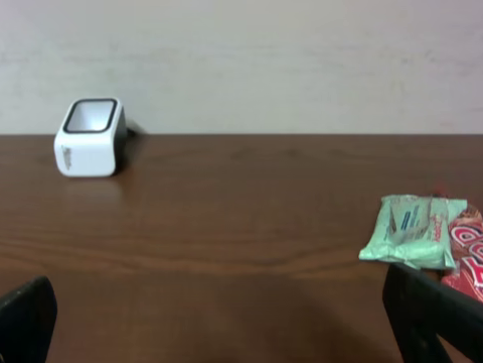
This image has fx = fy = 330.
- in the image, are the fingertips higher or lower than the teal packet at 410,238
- The fingertips are lower in the image.
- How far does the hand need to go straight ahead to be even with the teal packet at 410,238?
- The approach depth from the fingertips to the teal packet at 410,238 is about 19.5 cm.
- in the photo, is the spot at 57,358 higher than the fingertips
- No.
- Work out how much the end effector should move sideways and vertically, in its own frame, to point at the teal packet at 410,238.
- To line the gripper up with the teal packet at 410,238 in its own frame, it should move 19.3 cm to the right and 11.2 cm down.
